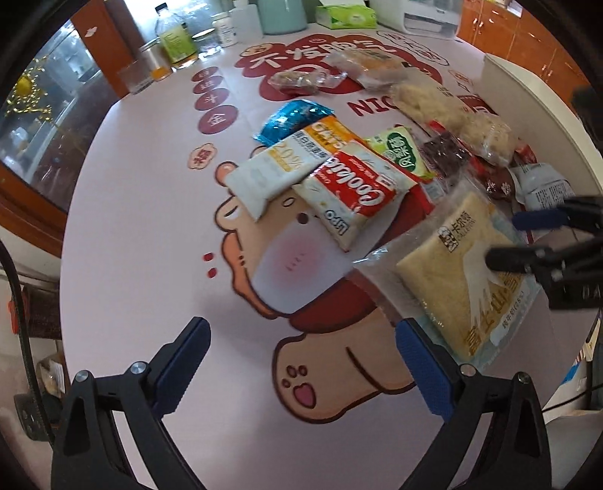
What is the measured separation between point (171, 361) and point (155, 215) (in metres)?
0.18

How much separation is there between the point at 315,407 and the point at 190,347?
0.10 m

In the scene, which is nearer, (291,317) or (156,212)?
(291,317)

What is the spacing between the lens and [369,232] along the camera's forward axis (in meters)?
0.17

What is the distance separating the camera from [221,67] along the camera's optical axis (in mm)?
311

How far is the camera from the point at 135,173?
0.760ft

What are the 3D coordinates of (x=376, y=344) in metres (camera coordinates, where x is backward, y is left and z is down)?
(-0.143, -0.052, 0.060)

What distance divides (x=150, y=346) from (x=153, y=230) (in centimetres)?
11.1

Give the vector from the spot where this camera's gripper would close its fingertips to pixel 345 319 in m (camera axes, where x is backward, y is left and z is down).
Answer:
(-0.021, -0.031, 0.009)

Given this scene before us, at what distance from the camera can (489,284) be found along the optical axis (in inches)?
4.65

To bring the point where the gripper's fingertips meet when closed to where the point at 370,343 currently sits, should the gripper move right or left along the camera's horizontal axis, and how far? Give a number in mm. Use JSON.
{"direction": "right", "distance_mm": 48}

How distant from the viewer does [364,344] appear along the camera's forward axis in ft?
0.47

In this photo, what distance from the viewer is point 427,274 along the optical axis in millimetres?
128

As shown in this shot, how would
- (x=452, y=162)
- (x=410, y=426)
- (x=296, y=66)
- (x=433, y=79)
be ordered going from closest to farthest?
(x=410, y=426)
(x=452, y=162)
(x=433, y=79)
(x=296, y=66)

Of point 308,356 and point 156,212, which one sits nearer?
point 308,356

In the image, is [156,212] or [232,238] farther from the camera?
[156,212]

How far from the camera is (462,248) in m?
0.13

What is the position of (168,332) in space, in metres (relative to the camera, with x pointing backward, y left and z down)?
(-0.161, 0.108, 0.063)

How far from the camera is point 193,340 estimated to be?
0.300ft

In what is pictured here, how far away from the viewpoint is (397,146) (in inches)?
6.61

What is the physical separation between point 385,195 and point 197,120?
0.850 ft

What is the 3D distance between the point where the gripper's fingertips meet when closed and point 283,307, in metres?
0.03

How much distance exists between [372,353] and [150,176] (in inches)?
11.44

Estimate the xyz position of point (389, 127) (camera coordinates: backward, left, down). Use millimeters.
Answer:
(-207, -95, -136)

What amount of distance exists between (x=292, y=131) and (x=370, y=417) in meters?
0.24

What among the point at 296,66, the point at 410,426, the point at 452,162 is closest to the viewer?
the point at 410,426

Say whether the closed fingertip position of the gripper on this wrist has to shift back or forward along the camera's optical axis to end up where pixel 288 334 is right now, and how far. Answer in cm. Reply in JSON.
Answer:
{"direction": "forward", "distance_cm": 2.2}
